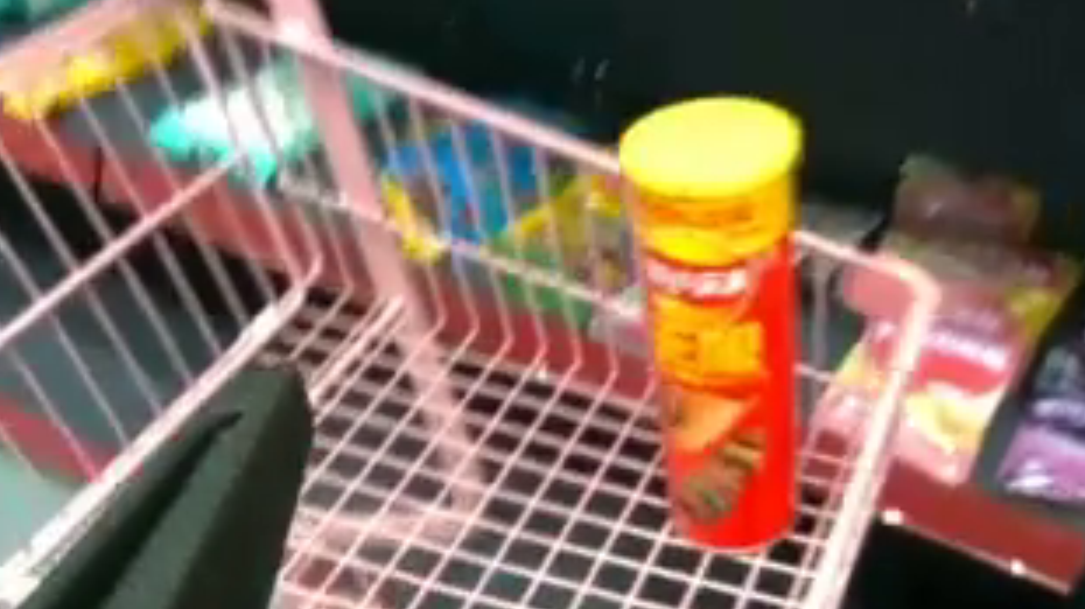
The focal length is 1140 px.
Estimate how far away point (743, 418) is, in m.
0.51
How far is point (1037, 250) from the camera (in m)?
0.92
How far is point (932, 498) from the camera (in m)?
0.75
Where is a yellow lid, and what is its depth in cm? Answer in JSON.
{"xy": [712, 148], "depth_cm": 44.5}
